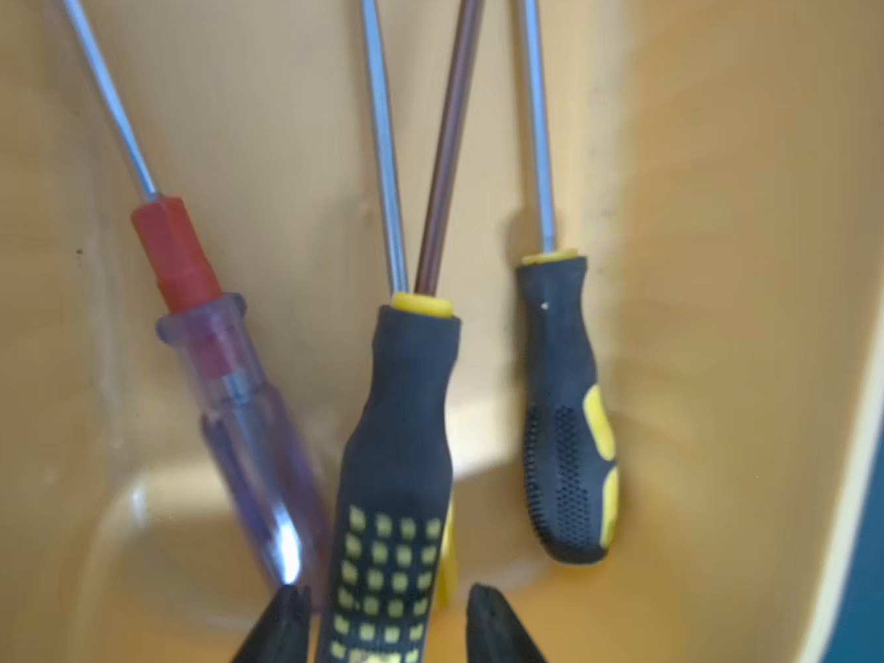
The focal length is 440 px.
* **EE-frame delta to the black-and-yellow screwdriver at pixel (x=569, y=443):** 0.046 m right / 0.019 m up / 0.032 m forward.
